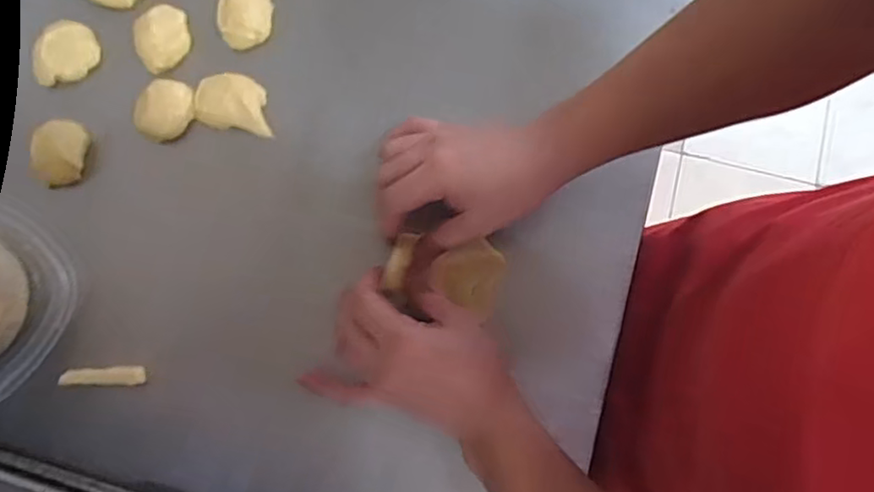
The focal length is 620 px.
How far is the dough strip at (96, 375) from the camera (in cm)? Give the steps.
Opposite edges: (60, 376), (146, 376)
Physical span: about 6.9 cm
Span in pixels = 146 - 60 = 86 px
Depth = focal length * physical span / span in pixels = 620 * 6.9 / 86 = 49.7 cm
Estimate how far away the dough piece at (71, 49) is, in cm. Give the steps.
Opposite edges: (31, 53), (101, 53)
Physical span: about 6.2 cm
Span in pixels = 101 - 31 = 70 px
Depth = focal length * physical span / span in pixels = 620 * 6.2 / 70 = 54.9 cm
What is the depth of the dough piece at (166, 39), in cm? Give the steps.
Opposite edges: (161, 3), (161, 73)
Physical span: about 6.1 cm
Span in pixels = 73 - 3 = 70 px
Depth = focal length * physical span / span in pixels = 620 * 6.1 / 70 = 54.0 cm
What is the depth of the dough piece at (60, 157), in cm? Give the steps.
Opposite edges: (60, 119), (60, 187)
Physical span: about 5.8 cm
Span in pixels = 187 - 119 = 68 px
Depth = focal length * physical span / span in pixels = 620 * 5.8 / 68 = 52.9 cm
